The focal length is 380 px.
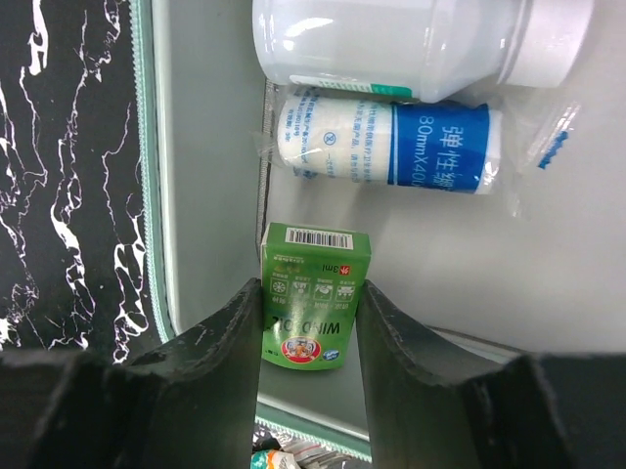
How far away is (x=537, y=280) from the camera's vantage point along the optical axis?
0.17m

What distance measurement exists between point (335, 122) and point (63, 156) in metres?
0.20

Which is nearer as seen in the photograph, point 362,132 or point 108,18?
point 362,132

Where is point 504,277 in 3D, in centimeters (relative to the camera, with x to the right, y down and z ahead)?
(8.5, 1.7, 17.3)

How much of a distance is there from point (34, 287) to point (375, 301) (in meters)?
0.31

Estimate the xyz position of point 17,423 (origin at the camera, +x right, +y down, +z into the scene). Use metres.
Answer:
(-0.024, 0.015, 0.031)

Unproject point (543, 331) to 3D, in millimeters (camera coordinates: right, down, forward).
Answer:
(106, 43, 177)

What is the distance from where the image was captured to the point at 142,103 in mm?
109

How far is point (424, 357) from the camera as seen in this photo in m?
0.07

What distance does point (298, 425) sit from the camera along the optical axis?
140 mm

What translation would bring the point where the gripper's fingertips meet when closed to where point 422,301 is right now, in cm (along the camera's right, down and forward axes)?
(5.4, 1.2, 4.1)

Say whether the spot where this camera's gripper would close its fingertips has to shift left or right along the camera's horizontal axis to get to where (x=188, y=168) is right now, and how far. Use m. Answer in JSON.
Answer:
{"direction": "left", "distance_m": 0.041}

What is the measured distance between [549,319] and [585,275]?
0.085ft

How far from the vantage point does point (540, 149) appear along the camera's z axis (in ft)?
0.44

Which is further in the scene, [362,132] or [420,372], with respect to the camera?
[362,132]

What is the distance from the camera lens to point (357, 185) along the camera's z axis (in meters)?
0.18

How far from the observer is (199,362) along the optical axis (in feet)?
0.23

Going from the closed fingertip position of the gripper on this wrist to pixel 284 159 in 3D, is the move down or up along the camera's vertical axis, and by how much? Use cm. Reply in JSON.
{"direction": "up", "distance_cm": 5.1}

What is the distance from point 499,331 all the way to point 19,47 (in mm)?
305

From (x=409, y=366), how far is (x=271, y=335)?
83mm

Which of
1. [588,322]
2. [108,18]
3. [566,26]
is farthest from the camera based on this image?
[108,18]

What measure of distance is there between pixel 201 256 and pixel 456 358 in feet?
0.34

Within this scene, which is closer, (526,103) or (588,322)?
(526,103)

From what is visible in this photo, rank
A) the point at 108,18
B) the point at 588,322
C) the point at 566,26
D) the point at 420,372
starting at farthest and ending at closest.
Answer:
the point at 108,18 → the point at 588,322 → the point at 566,26 → the point at 420,372

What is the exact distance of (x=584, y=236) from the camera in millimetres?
156

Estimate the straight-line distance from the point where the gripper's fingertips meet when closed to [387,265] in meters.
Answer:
0.05

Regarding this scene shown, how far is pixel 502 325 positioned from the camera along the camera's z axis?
0.18m
